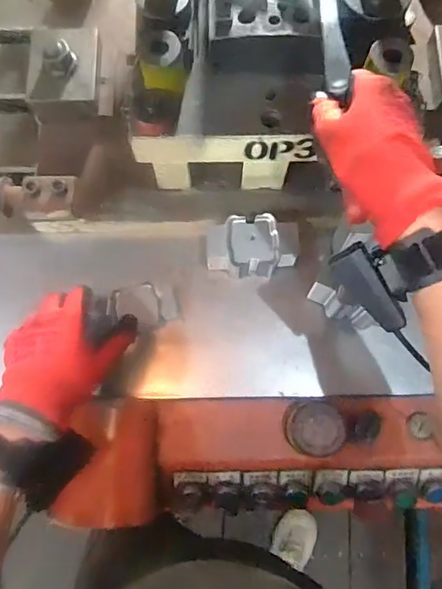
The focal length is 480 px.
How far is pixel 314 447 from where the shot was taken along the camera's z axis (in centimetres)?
51.0

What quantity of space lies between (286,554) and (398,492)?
0.76 metres

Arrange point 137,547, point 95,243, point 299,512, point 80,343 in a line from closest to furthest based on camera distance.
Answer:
point 80,343 < point 137,547 < point 95,243 < point 299,512

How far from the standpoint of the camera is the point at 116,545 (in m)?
0.54

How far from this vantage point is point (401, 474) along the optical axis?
0.55 meters

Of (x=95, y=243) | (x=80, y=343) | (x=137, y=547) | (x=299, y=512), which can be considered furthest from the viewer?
(x=299, y=512)

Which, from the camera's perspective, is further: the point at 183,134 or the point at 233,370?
the point at 233,370

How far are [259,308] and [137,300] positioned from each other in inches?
5.53

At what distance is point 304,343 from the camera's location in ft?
1.82

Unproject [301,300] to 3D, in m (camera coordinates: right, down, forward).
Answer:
(0.098, 0.007, 0.585)

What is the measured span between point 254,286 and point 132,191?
0.597ft

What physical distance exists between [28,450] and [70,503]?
0.12 metres

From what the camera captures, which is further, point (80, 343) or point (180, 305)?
point (180, 305)

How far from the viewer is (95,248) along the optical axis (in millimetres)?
599

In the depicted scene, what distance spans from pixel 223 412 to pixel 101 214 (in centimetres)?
26.9

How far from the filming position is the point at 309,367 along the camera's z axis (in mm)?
550

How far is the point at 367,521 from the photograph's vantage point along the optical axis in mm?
1270

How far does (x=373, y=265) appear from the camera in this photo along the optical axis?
35.3 centimetres

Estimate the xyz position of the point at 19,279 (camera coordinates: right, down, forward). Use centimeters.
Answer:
(-24.3, -1.9, 57.6)

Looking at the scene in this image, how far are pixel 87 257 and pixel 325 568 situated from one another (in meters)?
1.10

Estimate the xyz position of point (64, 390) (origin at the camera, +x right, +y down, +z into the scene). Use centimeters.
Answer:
(-13.7, 8.5, 42.1)

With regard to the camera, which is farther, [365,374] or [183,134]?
[365,374]

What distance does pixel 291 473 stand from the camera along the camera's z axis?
0.54m
